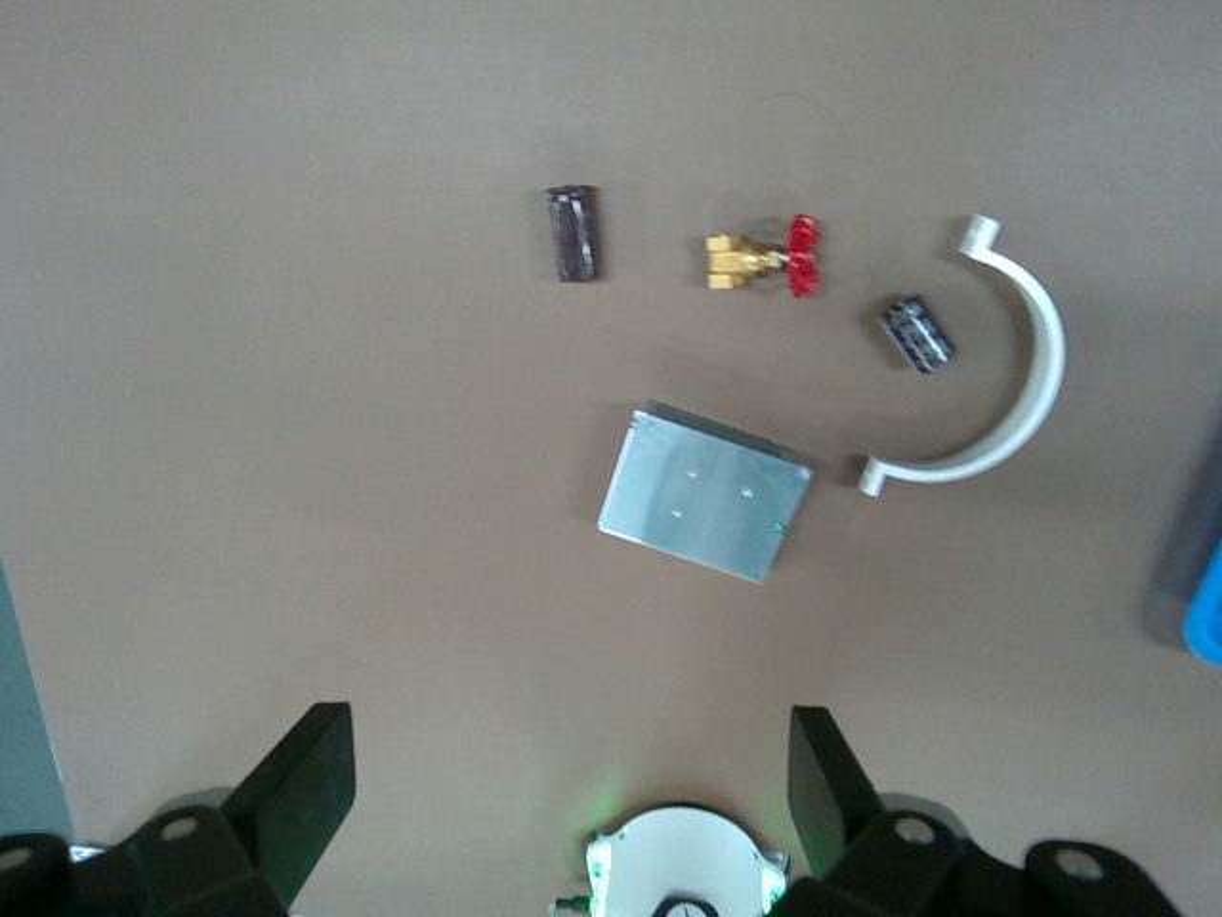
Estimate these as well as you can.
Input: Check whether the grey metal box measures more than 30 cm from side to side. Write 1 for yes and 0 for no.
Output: 0
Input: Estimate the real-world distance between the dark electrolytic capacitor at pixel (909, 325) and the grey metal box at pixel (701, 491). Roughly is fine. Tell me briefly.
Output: approx 18 cm
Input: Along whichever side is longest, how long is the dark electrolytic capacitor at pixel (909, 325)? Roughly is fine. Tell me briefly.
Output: About 5 cm.
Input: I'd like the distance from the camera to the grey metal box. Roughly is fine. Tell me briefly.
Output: Close to 53 cm.
